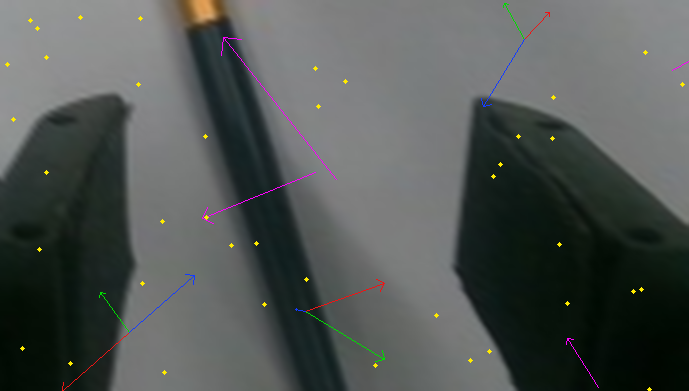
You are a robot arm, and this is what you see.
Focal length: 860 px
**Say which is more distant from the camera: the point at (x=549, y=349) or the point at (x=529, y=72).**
The point at (x=529, y=72).

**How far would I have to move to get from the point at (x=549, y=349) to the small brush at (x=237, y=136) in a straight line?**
6.5 centimeters.

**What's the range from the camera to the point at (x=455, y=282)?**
14.6 centimeters.

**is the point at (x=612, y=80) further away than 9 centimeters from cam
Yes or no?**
Yes.

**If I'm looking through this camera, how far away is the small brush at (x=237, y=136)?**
13.5 centimeters.

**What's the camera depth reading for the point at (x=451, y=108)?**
14.6 centimeters.

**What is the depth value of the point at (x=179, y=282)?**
13.9 centimeters.

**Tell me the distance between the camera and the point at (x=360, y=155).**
14.3 centimeters.

